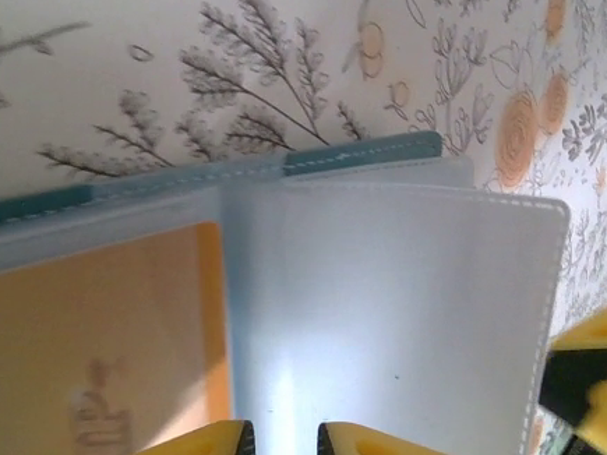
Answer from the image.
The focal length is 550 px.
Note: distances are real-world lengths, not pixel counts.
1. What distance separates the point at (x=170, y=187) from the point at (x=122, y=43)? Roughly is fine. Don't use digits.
one inch
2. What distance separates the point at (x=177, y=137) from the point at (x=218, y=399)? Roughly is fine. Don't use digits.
two inches
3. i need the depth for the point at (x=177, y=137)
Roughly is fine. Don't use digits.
four inches
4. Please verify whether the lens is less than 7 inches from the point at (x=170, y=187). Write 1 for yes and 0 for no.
1
